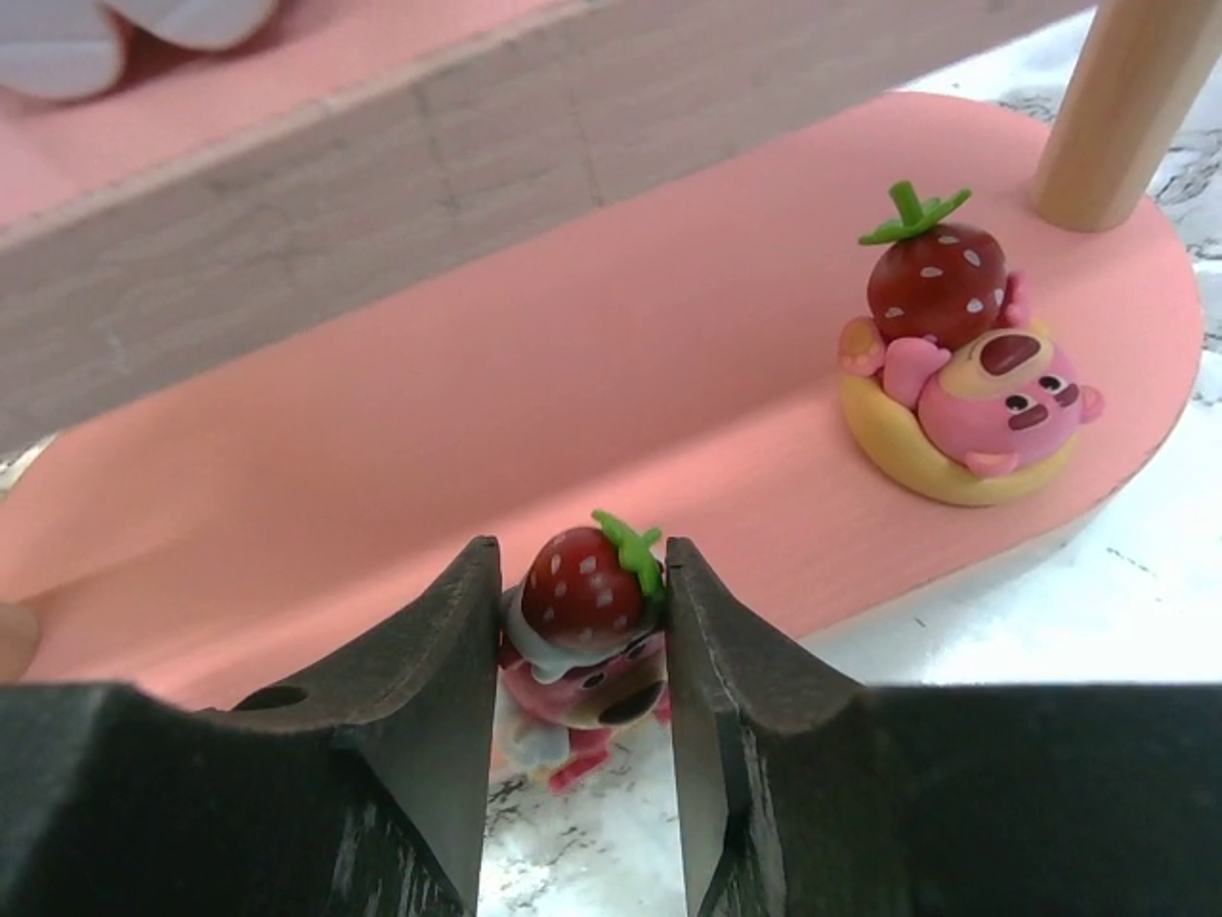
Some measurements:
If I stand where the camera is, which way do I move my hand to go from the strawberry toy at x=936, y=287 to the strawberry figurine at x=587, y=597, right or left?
Left.
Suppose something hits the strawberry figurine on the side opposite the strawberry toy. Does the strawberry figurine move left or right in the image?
Right.
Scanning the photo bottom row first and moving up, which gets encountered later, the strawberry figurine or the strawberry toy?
The strawberry toy.
